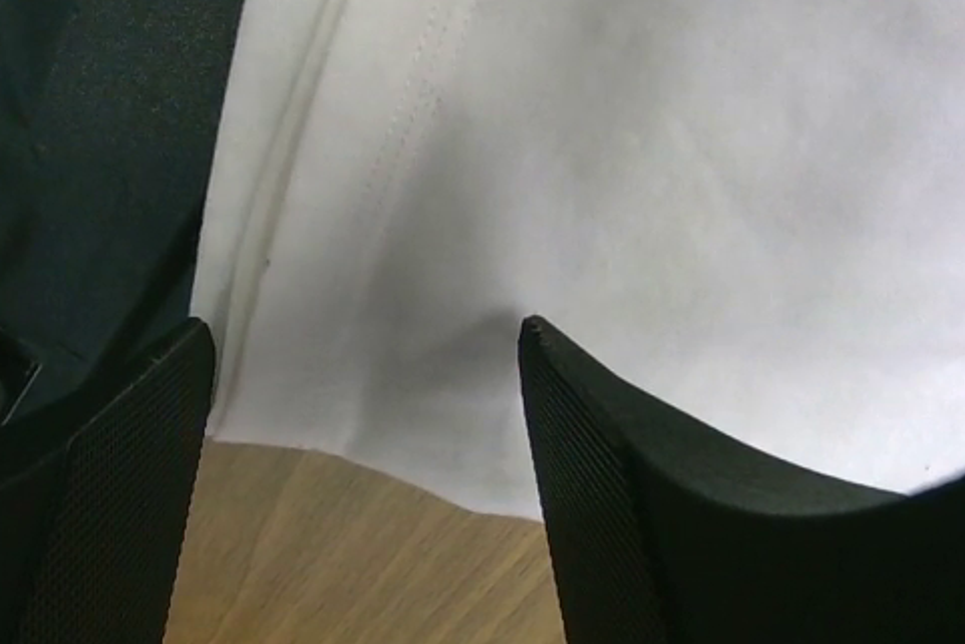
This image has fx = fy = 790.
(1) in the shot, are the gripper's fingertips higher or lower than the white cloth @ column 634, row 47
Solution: Lower.
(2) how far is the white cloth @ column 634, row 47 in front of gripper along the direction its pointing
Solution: 1.3in.
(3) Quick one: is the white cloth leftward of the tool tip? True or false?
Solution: False.
